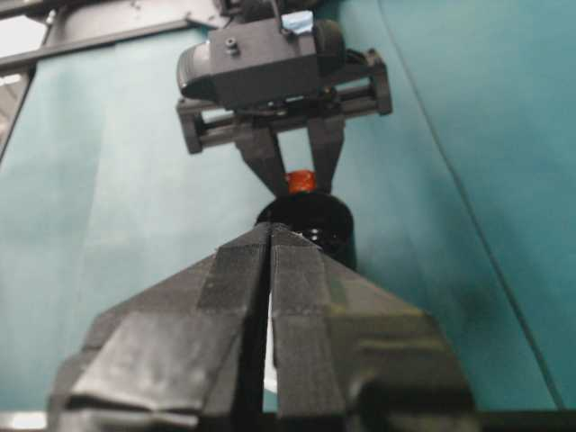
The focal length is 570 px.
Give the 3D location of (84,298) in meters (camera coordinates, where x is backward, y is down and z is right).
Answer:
(-0.473, 0.047, -0.181)

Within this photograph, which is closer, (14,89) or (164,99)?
(164,99)

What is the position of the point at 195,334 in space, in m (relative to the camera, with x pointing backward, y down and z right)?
(-0.064, 0.010, -0.012)

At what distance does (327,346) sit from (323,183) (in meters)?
0.36

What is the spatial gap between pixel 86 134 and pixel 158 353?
64.5cm

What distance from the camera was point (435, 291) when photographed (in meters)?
0.42

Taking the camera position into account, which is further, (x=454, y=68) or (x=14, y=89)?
(x=14, y=89)

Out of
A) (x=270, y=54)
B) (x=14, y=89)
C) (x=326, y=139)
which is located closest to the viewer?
(x=270, y=54)

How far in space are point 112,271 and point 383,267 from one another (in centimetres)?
23.4

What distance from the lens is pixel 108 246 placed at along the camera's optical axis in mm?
513

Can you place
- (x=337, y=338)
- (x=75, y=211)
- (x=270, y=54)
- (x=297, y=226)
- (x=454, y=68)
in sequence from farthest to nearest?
(x=454, y=68)
(x=75, y=211)
(x=297, y=226)
(x=270, y=54)
(x=337, y=338)

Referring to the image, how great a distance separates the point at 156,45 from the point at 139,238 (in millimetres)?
380

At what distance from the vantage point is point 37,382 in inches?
16.63

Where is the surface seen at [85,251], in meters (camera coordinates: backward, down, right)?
(-0.513, 0.008, -0.195)

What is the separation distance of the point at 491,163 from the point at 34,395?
42.6 centimetres

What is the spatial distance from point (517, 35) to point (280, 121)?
0.42 meters

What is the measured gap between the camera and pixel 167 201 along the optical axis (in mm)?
543

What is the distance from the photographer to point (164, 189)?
55.7 cm

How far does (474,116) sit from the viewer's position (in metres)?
0.56

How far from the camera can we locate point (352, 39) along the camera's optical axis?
2.306ft

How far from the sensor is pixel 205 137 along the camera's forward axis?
0.39 meters

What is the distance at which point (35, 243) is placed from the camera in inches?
20.95

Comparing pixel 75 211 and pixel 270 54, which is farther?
pixel 75 211
